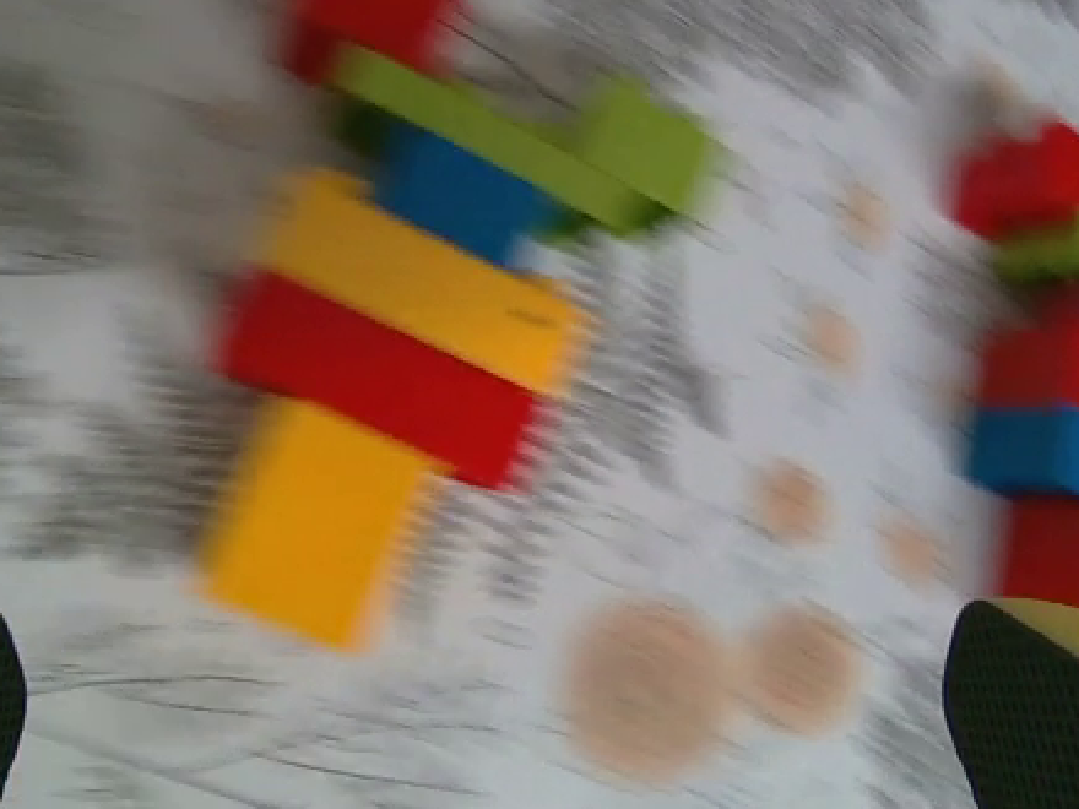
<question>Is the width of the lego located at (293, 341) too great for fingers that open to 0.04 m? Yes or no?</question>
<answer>No</answer>
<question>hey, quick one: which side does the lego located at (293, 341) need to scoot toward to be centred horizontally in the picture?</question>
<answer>Right</answer>
